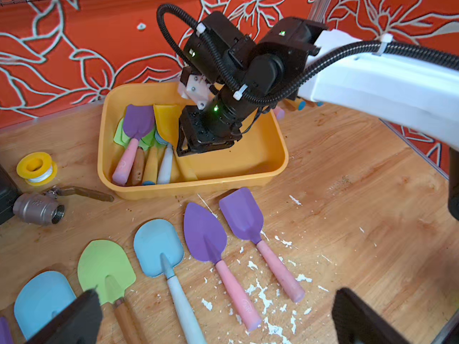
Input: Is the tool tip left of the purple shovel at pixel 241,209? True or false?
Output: True
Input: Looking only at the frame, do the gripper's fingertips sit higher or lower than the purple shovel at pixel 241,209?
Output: Lower
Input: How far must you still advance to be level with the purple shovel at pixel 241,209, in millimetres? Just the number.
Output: 311
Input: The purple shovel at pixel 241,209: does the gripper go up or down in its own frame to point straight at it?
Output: down
